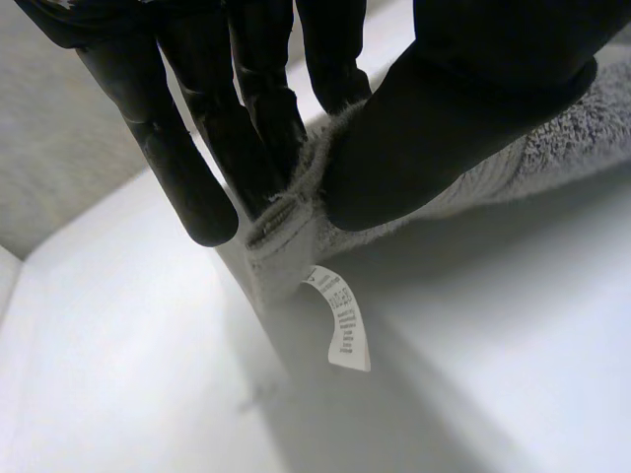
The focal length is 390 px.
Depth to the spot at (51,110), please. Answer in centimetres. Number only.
59
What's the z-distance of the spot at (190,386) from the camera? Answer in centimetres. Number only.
26
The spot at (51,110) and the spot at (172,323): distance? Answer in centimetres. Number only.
48
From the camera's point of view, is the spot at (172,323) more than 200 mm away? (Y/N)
Y
